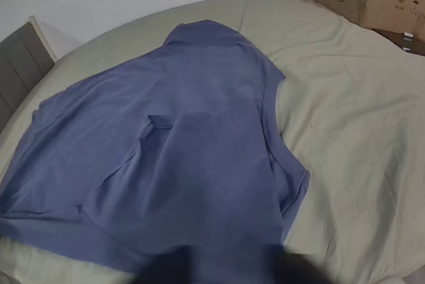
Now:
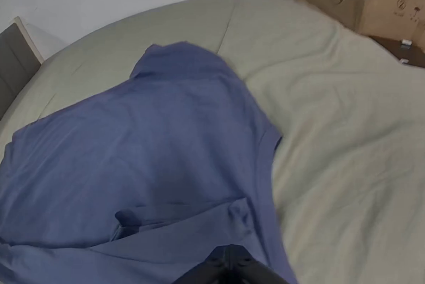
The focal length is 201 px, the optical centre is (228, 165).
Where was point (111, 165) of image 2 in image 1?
[138, 128]
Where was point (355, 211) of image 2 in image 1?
[376, 161]
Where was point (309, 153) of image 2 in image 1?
[328, 114]
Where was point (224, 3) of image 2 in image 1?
[235, 2]
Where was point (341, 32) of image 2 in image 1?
[347, 25]
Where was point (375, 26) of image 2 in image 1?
[378, 19]
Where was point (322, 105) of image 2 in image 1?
[335, 79]
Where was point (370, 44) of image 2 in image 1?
[374, 35]
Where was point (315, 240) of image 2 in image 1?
[344, 185]
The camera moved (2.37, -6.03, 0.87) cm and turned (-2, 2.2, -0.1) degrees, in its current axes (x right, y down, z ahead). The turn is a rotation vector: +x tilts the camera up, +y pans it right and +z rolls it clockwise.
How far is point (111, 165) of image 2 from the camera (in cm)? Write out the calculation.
Same point in image 1: (138, 128)
Lens distortion: too large to triangulate
Depth by eye ≈ 24.3 cm
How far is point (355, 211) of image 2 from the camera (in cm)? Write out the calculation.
Same point in image 1: (376, 161)
Lens distortion: too large to triangulate
Depth by eye ≈ 18.7 cm
